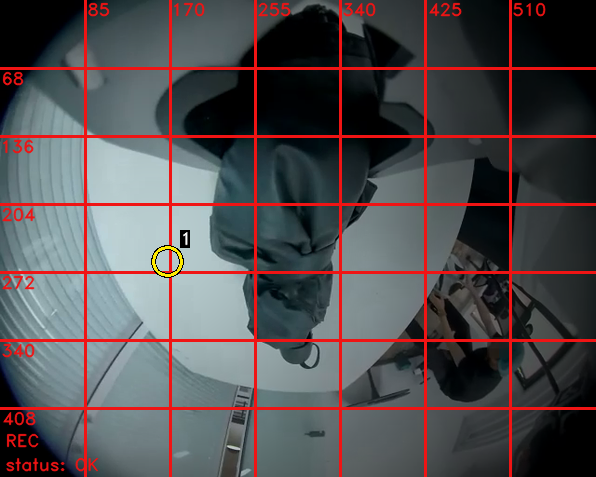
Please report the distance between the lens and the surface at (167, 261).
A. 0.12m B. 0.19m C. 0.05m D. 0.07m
B. 0.19m
